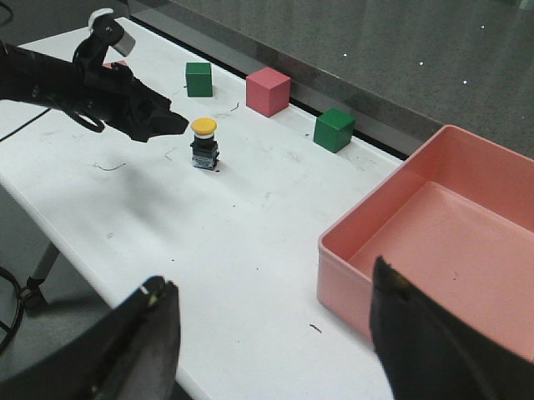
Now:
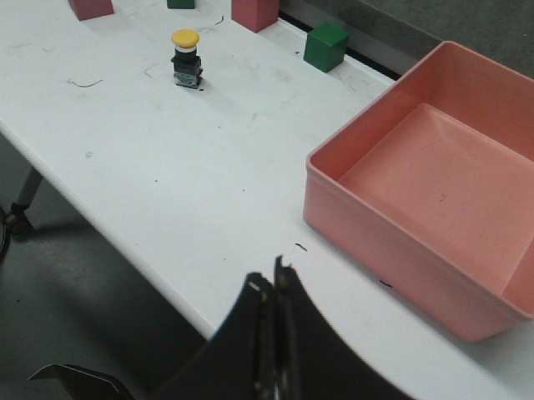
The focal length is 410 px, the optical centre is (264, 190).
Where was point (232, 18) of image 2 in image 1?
[246, 105]
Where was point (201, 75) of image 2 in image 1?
[217, 157]
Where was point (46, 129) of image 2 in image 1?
[71, 211]
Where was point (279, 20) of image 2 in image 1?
[289, 105]
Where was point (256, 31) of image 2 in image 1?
[269, 116]
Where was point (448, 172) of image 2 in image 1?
[459, 250]
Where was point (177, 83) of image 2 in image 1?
[195, 165]
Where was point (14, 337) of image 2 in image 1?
out of view
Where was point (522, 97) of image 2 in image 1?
[526, 177]
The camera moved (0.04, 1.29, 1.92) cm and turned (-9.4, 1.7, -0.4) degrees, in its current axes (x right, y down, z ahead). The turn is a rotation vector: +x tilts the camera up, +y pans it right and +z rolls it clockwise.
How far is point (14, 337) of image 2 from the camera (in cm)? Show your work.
In image 1: out of view, so can't triangulate
Estimated depth ≈ 109.3 cm
